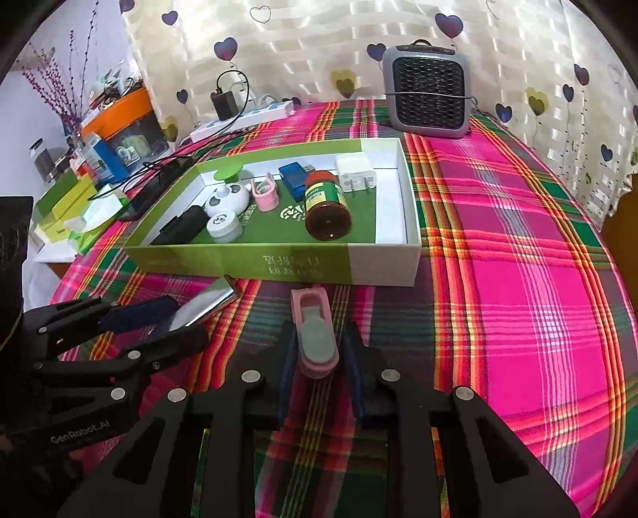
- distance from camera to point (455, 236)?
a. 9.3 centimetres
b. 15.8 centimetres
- b
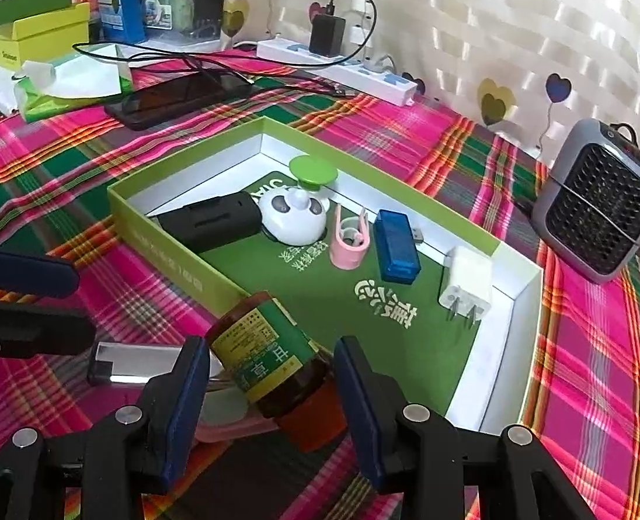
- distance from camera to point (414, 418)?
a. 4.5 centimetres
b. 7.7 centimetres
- b
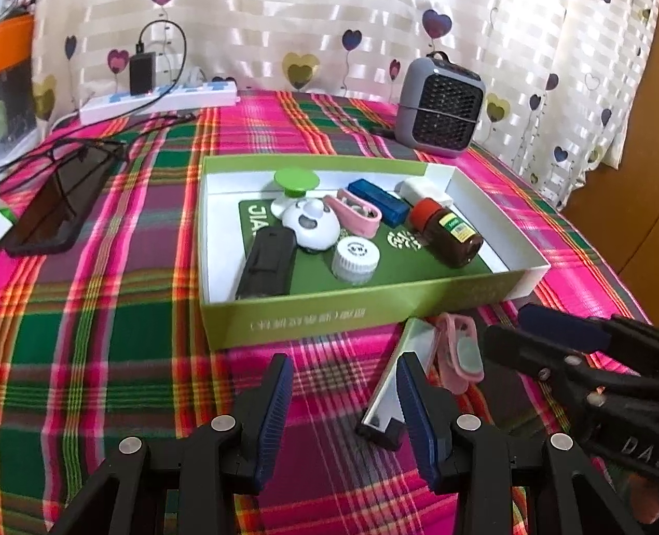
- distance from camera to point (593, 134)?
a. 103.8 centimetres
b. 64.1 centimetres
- b
